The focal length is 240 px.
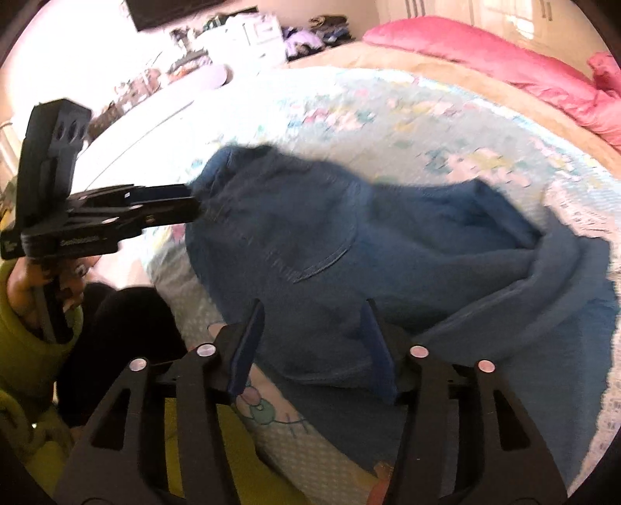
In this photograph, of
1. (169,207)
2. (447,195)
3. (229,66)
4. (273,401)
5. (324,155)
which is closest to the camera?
(273,401)

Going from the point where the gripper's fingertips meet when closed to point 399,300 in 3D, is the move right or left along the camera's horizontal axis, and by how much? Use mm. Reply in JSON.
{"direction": "right", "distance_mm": 50}

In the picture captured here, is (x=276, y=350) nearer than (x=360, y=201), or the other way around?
(x=276, y=350)

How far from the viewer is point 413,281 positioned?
0.446ft

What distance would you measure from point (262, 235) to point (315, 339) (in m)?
0.09

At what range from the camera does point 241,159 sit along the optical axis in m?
0.22

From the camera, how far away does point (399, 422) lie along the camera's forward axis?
0.318 ft

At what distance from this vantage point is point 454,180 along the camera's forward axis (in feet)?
0.67

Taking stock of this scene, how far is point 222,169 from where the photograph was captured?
21.3 cm

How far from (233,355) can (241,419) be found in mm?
80

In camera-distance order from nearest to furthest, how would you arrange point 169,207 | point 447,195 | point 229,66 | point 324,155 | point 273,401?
point 273,401 → point 169,207 → point 447,195 → point 324,155 → point 229,66

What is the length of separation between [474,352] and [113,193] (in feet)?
0.81

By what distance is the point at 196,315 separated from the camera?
0.509 ft

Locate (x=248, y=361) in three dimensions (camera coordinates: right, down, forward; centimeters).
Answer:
(-2.4, 4.2, 8.0)

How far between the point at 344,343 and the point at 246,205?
13.1 cm

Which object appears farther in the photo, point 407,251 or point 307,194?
point 307,194

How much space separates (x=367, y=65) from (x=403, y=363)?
0.75m

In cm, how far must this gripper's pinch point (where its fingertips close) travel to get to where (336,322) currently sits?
1.8

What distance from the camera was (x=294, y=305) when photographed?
0.15 metres

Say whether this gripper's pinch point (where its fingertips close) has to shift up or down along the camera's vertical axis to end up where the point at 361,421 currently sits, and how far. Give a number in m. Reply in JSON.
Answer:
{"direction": "down", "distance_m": 0.057}

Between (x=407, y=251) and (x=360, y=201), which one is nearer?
(x=407, y=251)

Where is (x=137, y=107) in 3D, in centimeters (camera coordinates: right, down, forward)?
(-96.7, -78.3, 88.9)

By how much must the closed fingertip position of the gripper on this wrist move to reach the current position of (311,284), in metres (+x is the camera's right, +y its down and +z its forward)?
(-0.001, -0.013, 0.025)

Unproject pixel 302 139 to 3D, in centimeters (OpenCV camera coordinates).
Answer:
(-1.2, -14.6, 30.1)

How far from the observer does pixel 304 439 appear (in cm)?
10.2

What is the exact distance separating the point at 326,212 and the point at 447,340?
0.414 ft

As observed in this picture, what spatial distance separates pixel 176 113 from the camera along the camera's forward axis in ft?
3.46
